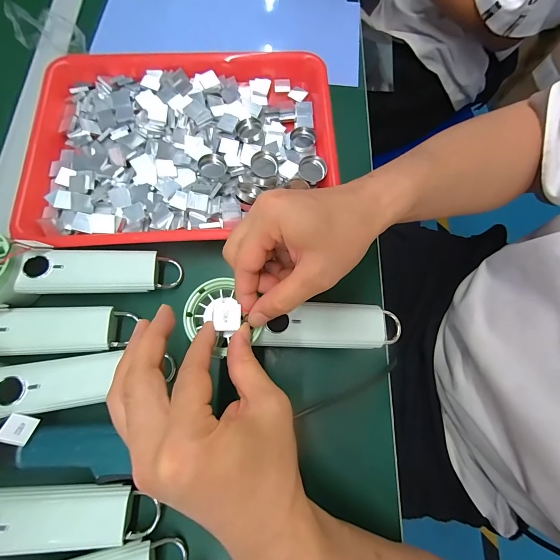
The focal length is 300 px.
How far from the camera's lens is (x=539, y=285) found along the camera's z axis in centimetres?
27.4

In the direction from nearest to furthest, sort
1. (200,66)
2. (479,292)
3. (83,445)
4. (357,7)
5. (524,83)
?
(83,445), (479,292), (200,66), (357,7), (524,83)

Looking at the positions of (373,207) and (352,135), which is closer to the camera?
(373,207)

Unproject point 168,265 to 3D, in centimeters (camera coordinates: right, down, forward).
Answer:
(-11.5, -1.5, 31.1)

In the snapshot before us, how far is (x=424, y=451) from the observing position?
406 mm

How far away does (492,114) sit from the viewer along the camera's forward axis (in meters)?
0.284

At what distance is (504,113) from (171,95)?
1.188ft

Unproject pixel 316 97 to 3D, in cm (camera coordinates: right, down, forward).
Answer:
(4.6, -22.9, 37.3)

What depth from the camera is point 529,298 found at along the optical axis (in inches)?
11.11

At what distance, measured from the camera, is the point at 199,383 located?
0.175 m

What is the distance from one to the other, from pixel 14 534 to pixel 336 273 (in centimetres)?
29.7

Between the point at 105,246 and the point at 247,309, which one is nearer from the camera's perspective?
the point at 247,309

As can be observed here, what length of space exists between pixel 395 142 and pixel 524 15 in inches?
12.74

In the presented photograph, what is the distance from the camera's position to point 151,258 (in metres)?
0.298

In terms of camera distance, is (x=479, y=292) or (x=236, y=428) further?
(x=479, y=292)

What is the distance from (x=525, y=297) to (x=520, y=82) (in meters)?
1.304

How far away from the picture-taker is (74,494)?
240 millimetres

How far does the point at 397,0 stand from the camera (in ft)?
1.674

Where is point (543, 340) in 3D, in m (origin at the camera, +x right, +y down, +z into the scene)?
(0.237, 0.054, 0.263)

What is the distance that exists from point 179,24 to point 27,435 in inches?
24.28

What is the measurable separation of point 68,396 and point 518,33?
2.212 ft

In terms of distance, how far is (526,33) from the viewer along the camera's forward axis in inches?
15.53

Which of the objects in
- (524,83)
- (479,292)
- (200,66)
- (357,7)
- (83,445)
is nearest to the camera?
(83,445)
